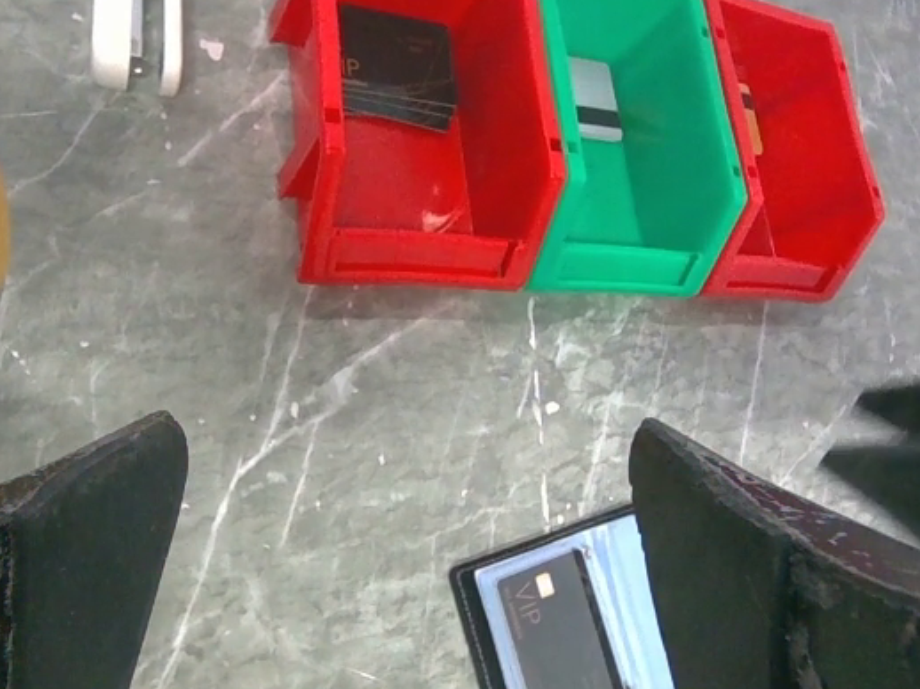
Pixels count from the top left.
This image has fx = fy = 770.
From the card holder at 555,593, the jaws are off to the left as seen in the photo.
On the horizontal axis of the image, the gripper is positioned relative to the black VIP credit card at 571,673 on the left.
